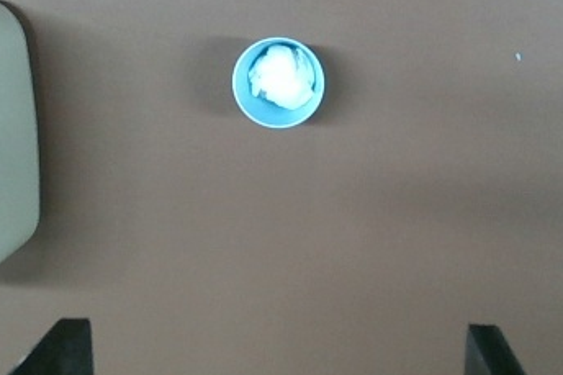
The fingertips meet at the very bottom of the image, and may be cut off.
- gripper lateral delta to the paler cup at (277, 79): 0.03 m left
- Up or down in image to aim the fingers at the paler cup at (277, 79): up
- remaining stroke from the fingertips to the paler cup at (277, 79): 0.43 m
